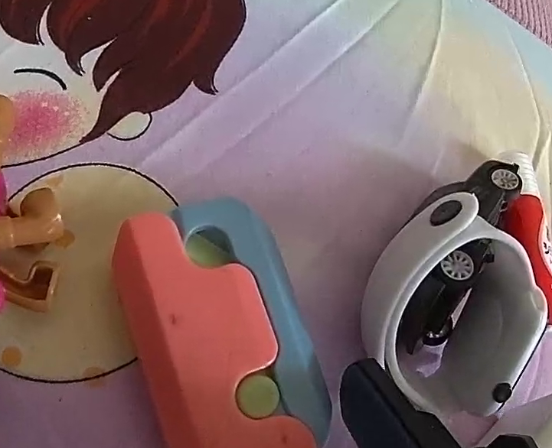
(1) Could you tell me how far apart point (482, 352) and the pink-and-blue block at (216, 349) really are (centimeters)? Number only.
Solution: 7.4
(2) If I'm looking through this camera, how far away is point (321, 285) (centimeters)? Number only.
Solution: 13.6
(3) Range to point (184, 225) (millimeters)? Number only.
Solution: 112
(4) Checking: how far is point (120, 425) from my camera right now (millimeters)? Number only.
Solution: 104
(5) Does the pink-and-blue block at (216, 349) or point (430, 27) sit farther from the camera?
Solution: point (430, 27)
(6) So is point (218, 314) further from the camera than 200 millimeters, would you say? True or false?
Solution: False.
